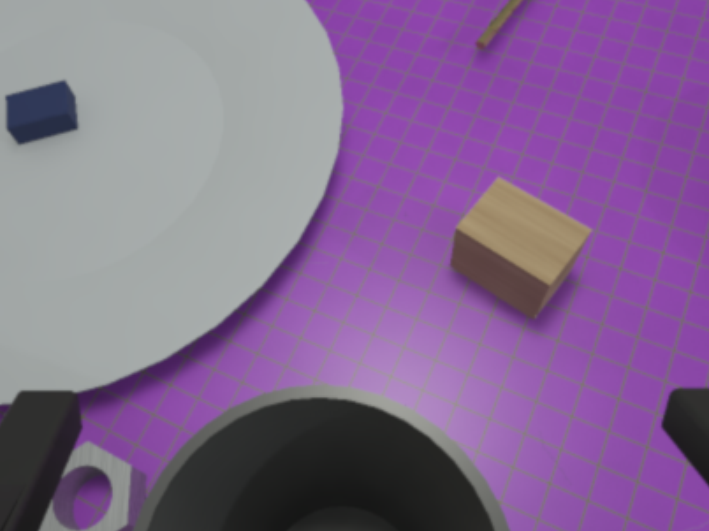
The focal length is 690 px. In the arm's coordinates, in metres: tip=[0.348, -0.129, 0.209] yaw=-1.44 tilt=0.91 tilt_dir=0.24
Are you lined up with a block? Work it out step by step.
Block: pixel (518, 247)
Spot straight below the gripper: (385, 526)
Error right in the image ~ 0.052 m
Error up in the image ~ 0.086 m
Image right, in the arm's axes = (cos(yaw), sin(yaw)) = (cos(-1.44), sin(-1.44)) = (0.130, -0.991)
Image up, in the arm's axes = (-sin(yaw), cos(yaw)) = (0.991, 0.130)
Move = error right * image right + error up * image up = 0.052 * (0.130, -0.991) + 0.086 * (0.991, 0.130) = (0.092, -0.040) m
New position = tip + move = (0.348, -0.129) + (0.092, -0.040) = (0.440, -0.169) m
Length of the move = sqrt(0.092**2 + (-0.040)**2) = 0.100 m
Lined up (within 0.02 m)? 0.100 >= 0.02, so no
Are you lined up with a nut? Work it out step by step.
Nut: pixel (116, 517)
Spot straight below the gripper: (385, 526)
Error right in the image ~ -0.086 m
Error up in the image ~ 0.003 m
Image right, in the arm's axes = (cos(yaw), sin(yaw)) = (cos(-1.44), sin(-1.44)) = (0.130, -0.991)
Image up, in the arm's axes = (-sin(yaw), cos(yaw)) = (0.991, 0.130)
Move = error right * image right + error up * image up = -0.086 * (0.130, -0.991) + 0.003 * (0.991, 0.130) = (-0.008, 0.086) m
New position = tip + move = (0.348, -0.129) + (-0.008, 0.086) = (0.340, -0.043) m
Length of the move = sqrt((-0.008)**2 + 0.086**2) = 0.086 m
Lined up (within 0.02 m)? 0.086 >= 0.02, so no
